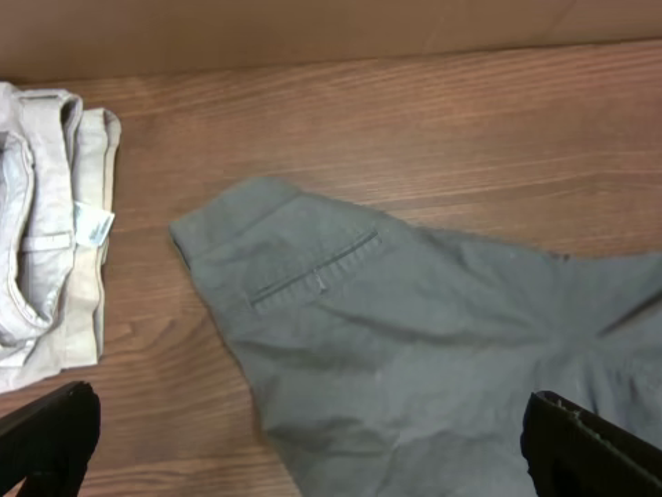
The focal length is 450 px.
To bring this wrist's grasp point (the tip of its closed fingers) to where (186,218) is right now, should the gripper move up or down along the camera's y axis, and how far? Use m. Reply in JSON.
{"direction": "up", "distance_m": 0.063}

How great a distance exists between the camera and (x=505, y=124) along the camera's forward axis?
486 millimetres

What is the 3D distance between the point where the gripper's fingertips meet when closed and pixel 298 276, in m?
0.334

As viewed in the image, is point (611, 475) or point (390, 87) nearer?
point (611, 475)

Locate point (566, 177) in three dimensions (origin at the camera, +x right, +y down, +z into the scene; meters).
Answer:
(0.247, -0.075, 0.480)

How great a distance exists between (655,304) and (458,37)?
330 mm

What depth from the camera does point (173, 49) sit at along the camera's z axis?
0.419m

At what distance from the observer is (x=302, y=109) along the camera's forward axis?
0.467 m

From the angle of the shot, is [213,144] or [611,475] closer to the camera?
[611,475]

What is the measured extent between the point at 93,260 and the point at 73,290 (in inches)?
1.24

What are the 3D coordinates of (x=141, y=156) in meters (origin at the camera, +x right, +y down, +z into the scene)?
(-0.189, -0.092, 0.439)

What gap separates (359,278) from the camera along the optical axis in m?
0.434

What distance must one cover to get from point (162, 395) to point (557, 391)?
36.7 cm

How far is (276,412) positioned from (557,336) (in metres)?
0.279

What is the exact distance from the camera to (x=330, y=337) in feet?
1.375

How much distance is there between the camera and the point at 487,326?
1.432 feet

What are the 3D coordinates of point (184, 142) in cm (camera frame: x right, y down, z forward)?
(-14.9, -10.6, 44.6)

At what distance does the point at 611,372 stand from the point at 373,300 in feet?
0.789

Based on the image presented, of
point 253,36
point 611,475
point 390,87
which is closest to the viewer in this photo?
point 611,475

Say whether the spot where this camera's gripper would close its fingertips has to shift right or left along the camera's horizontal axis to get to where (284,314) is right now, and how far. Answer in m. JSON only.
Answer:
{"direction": "left", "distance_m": 0.039}

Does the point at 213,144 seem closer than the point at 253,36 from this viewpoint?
No

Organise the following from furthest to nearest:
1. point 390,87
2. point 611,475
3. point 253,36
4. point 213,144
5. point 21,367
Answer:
1. point 390,87
2. point 213,144
3. point 253,36
4. point 21,367
5. point 611,475

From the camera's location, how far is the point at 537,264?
17.88 inches

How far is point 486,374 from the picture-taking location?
0.426 metres

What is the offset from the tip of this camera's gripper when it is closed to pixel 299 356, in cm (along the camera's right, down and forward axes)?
(-2.4, 6.6, 31.7)

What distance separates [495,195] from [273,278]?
0.796 feet

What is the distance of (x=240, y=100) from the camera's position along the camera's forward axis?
462 millimetres
